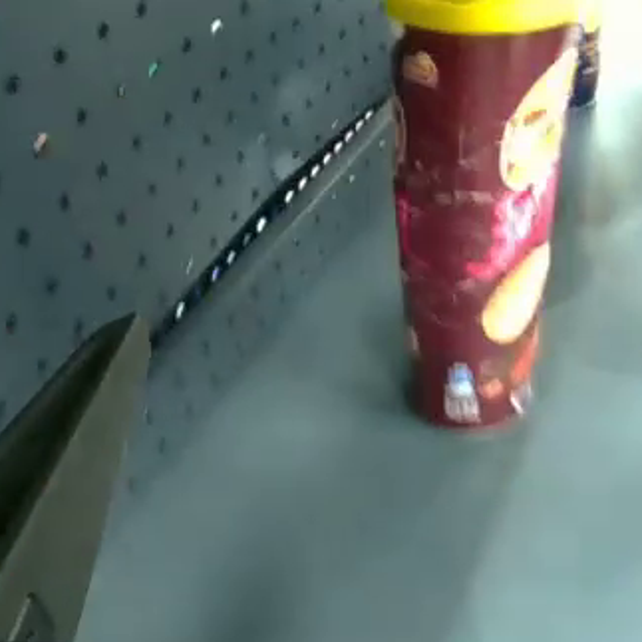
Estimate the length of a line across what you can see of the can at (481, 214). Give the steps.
Actual size: about 6.0 cm
Edge pixels: (398, 214), (551, 214)
Size in the image = 551 - 398 = 153 px
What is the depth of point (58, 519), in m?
0.085
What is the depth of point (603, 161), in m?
0.528
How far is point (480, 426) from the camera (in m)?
0.329
